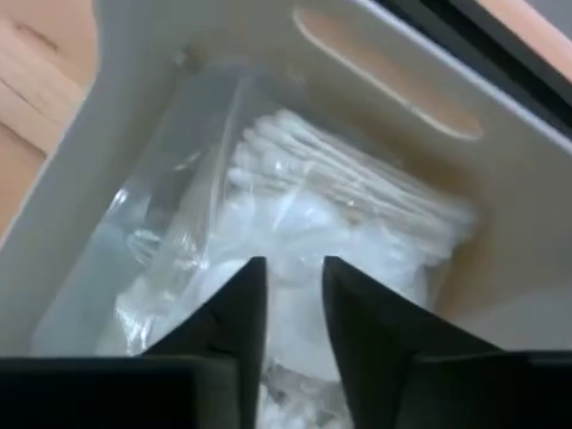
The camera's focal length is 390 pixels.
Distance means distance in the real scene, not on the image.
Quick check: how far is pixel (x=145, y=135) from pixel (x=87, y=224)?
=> ~4.4 cm
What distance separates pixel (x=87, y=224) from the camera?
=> ~15.5 cm
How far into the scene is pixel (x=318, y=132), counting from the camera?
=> ~15.2 cm
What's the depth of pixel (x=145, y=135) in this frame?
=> ~15.6 cm
